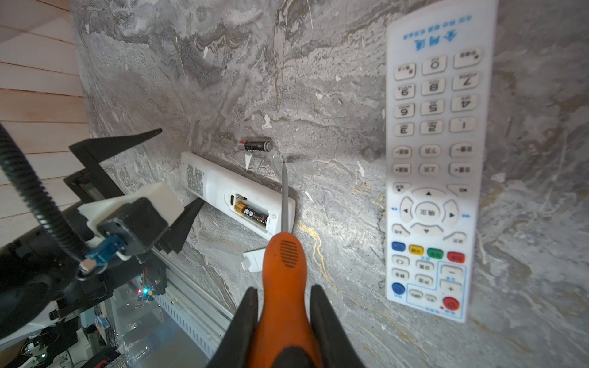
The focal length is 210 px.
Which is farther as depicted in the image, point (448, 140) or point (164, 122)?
point (164, 122)

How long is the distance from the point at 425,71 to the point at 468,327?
0.168m

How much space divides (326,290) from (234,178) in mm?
147

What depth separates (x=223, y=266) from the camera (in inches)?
11.93

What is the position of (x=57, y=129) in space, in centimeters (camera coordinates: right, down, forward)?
(-58.6, -12.6, 53.9)

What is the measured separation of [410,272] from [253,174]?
16.9 centimetres

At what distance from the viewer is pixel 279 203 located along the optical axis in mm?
205

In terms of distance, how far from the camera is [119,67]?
371mm

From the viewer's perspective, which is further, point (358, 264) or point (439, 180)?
point (358, 264)

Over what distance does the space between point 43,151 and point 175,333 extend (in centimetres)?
54.7

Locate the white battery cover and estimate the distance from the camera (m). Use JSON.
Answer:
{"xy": [253, 259], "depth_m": 0.259}

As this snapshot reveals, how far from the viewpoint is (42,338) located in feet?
2.899

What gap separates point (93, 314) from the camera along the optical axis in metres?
0.775

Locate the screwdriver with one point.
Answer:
(285, 264)

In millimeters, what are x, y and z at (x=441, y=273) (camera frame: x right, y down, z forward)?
(105, 57, 134)

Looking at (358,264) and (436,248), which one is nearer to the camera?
(436,248)

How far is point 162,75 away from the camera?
0.301m

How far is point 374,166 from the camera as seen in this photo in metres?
0.163

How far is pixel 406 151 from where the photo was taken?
0.427 ft
